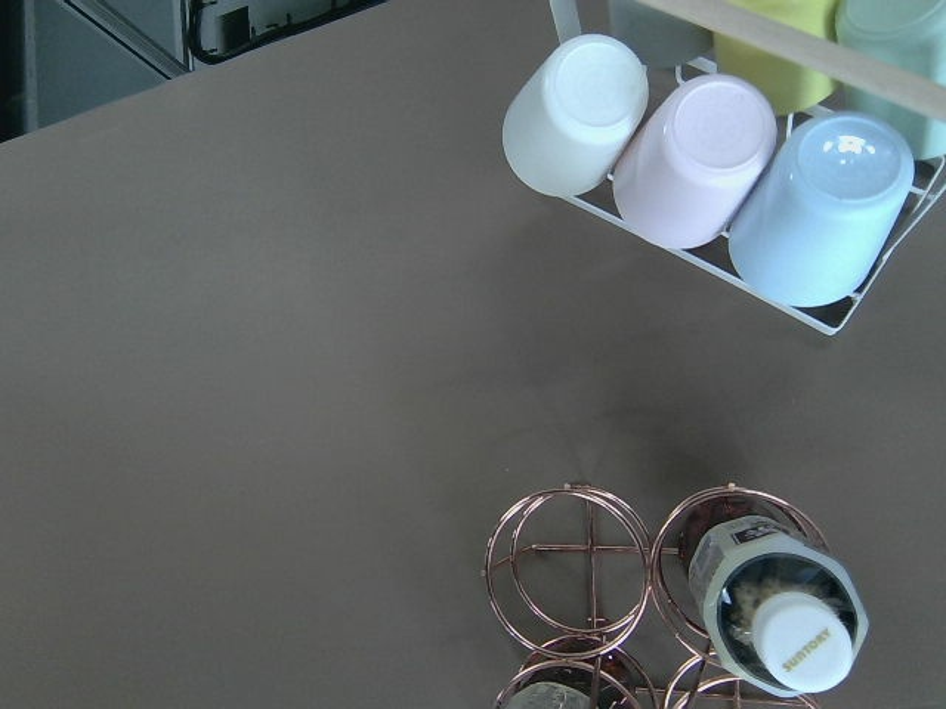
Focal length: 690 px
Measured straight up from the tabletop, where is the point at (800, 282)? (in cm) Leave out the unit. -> 13.9
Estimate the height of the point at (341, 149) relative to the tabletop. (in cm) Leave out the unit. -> 0.0
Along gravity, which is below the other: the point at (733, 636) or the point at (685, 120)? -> point at (733, 636)
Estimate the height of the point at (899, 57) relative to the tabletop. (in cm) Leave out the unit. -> 17.2
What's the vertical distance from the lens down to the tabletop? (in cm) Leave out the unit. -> 47.9
